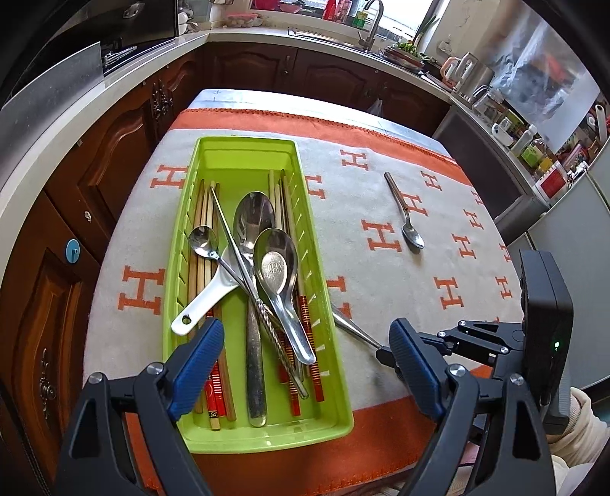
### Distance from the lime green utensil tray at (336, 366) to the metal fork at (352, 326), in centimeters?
6.7 cm

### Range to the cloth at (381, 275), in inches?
9.7 in

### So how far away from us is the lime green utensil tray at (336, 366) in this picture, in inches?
5.7 in

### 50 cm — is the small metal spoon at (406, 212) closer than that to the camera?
Yes

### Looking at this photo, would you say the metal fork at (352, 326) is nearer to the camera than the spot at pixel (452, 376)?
No

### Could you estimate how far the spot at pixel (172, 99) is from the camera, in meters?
0.480 m

